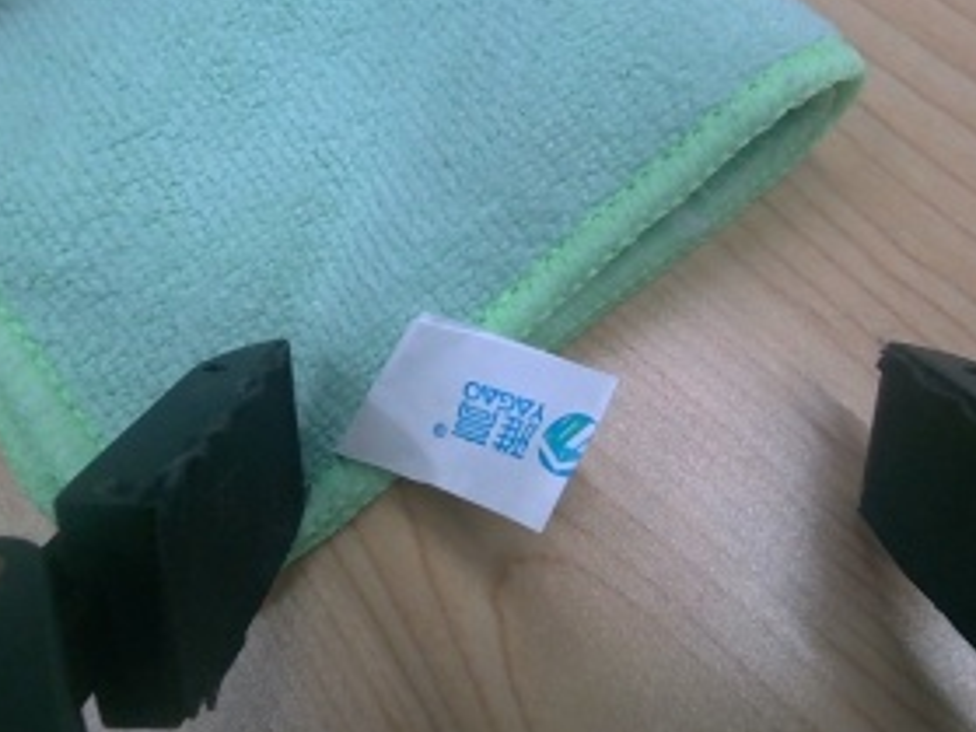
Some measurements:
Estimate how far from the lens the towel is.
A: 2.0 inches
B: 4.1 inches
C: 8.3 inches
B
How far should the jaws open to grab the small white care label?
0.7 inches
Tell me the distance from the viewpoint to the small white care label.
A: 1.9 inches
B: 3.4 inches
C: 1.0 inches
B
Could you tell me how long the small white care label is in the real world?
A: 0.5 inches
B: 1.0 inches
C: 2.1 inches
B
